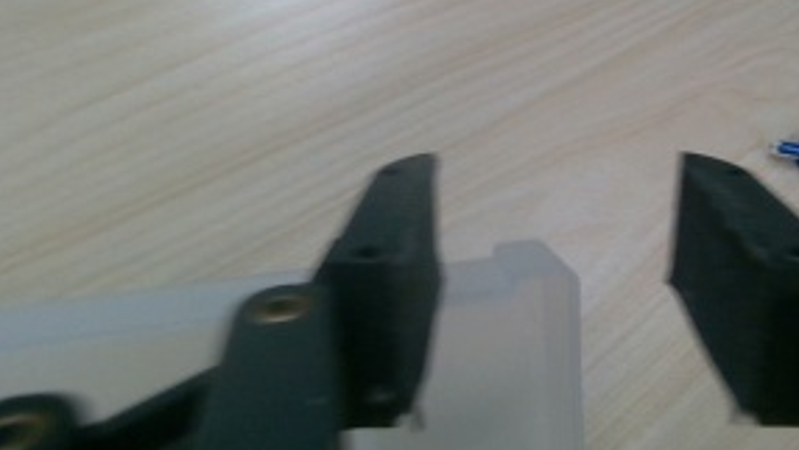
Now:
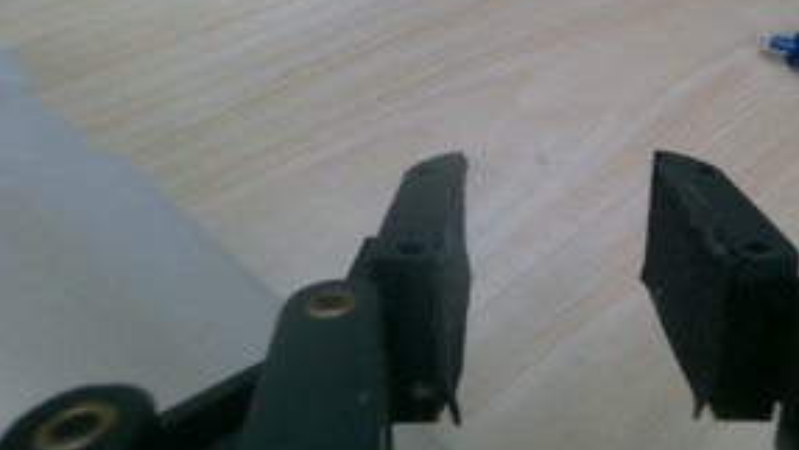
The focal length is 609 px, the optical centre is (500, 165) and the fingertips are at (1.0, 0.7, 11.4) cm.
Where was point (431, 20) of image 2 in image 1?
[442, 148]
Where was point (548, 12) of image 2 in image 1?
[556, 131]
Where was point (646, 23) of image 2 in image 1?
[654, 135]
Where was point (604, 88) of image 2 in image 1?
[615, 205]
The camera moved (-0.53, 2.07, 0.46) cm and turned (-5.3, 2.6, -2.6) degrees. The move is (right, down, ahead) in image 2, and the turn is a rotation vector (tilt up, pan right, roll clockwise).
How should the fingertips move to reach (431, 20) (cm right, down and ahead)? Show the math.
Same point in image 1: (442, 148)
Lens distortion: small
With the camera's turn undone = (442, 148) rotated by (5.3, -2.6, 2.6) degrees = (416, 88)
Disparity in y = 88 - 20 = 68 px
Pixels from centre = 88 - 165 = -77 px
Depth = (focal length * move down - pixels from centre * move ahead) / disparity = (609 * 2.07 - (-77) * 0.46) / 68 = (1260.63 - (-35.42)) / 68 = 1296.05 / 68 = 19.1 cm
Right of the camera = (x - centre x) * depth / focal length = (431 - 500) * 19.1 / 609 = -2.2 cm
Down from the camera = (y - centre y) * depth / focal length = (20 - 165) * 19.1 / 609 = -4.5 cm
Offset = (right, down, depth) - fingertips = (-2.2, -4.5, 19.1) - (1.0, 0.7, 11.4) = (-3.2, -5.2, 7.7) cm
Is that point where the fingertips would close? no
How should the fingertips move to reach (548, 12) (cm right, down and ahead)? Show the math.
Same point in image 1: (556, 131)
Lens distortion: small
With the camera's turn undone = (556, 131) rotated by (5.3, -2.6, 2.6) degrees = (531, 76)
Disparity in y = 76 - 12 = 64 px
Pixels from centre = 76 - 165 = -89 px
Depth = (focal length * move down - pixels from centre * move ahead) / disparity = (609 * 2.07 - (-89) * 0.46) / 64 = (1260.63 - (-40.94)) / 64 = 1301.57 / 64 = 20.3 cm
Right of the camera = (x - centre x) * depth / focal length = (548 - 500) * 20.3 / 609 = 1.6 cm
Down from the camera = (y - centre y) * depth / focal length = (12 - 165) * 20.3 / 609 = -5.1 cm
Offset = (right, down, depth) - fingertips = (1.6, -5.1, 20.3) - (1.0, 0.7, 11.4) = (0.6, -5.8, 8.9) cm
Is that point where the fingertips would close? no
